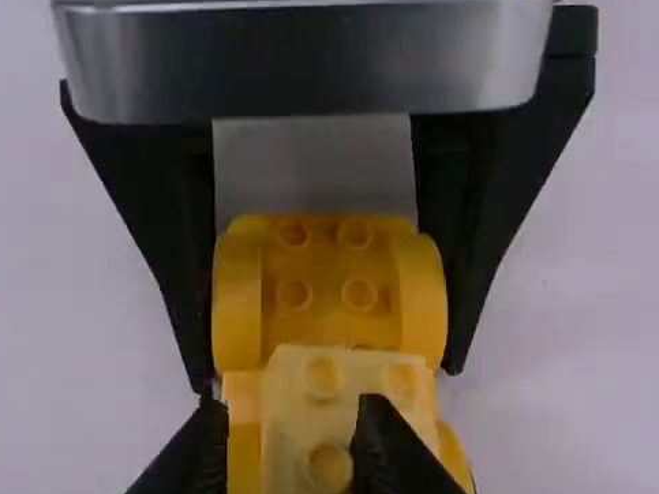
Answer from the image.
Question: For the spot at pixel (x=37, y=476) and the spot at pixel (x=637, y=100), whose distance to the camera is larger?
a: the spot at pixel (x=37, y=476)
b: the spot at pixel (x=637, y=100)
Answer: b

Question: Work out whether the spot at pixel (x=519, y=258) or the spot at pixel (x=479, y=276) is the more distant one.
a: the spot at pixel (x=519, y=258)
b: the spot at pixel (x=479, y=276)
Answer: a

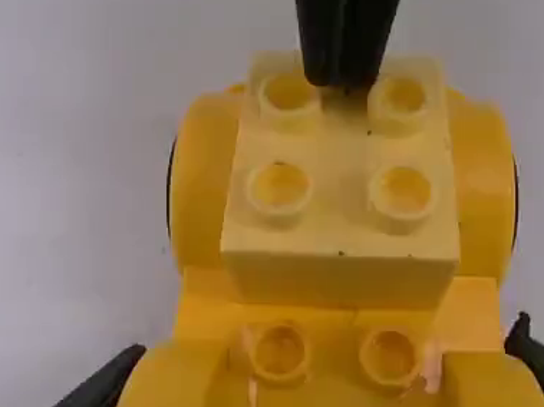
Question: For the spot at pixel (x=359, y=333) and the spot at pixel (x=12, y=351), whose distance to the camera is larger?
a: the spot at pixel (x=12, y=351)
b: the spot at pixel (x=359, y=333)
Answer: a

Question: Work out whether the spot at pixel (x=521, y=46) or the spot at pixel (x=25, y=403) is the more distant one.
a: the spot at pixel (x=521, y=46)
b: the spot at pixel (x=25, y=403)
Answer: a

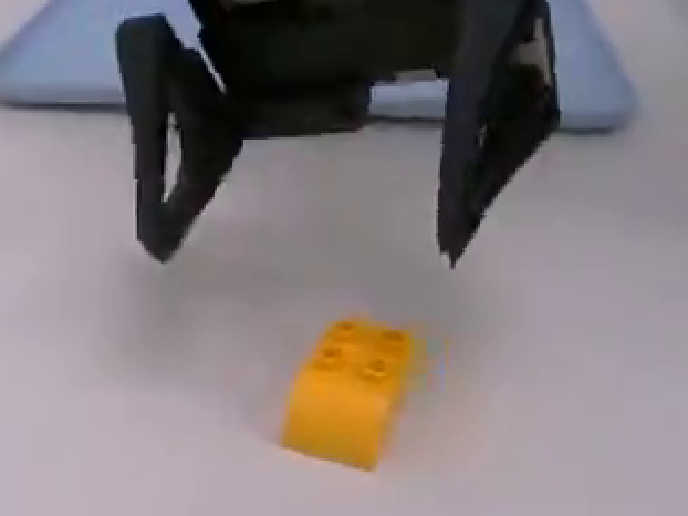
Question: For the spot at pixel (x=164, y=406) and the spot at pixel (x=580, y=136), whose distance to the camera is larger?
a: the spot at pixel (x=164, y=406)
b: the spot at pixel (x=580, y=136)
Answer: b

Question: Work out whether the spot at pixel (x=417, y=382) or the spot at pixel (x=627, y=258) is the more distant one.
a: the spot at pixel (x=417, y=382)
b: the spot at pixel (x=627, y=258)
Answer: b

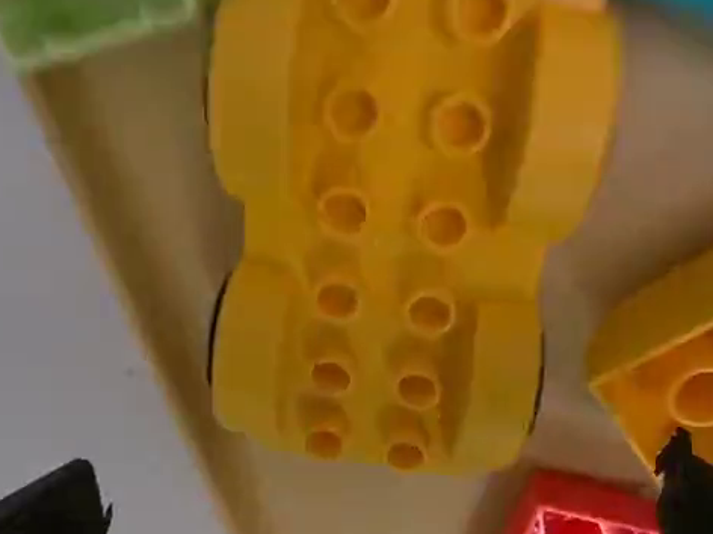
Question: For the spot at pixel (x=157, y=322) and the spot at pixel (x=340, y=355), whose distance to the camera is larger?
a: the spot at pixel (x=157, y=322)
b: the spot at pixel (x=340, y=355)
Answer: a

Question: Work out whether the spot at pixel (x=228, y=415) or the spot at pixel (x=180, y=358) is the more distant one.
a: the spot at pixel (x=180, y=358)
b: the spot at pixel (x=228, y=415)
Answer: a

